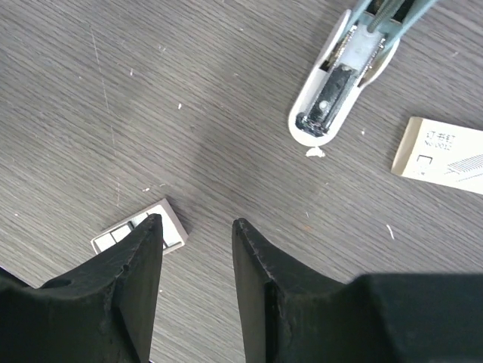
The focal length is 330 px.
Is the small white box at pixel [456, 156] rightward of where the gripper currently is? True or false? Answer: true
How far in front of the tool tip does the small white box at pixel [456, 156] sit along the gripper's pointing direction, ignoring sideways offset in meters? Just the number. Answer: 0.030
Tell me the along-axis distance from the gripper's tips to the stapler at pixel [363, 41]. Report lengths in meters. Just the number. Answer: 0.064
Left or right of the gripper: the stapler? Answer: right
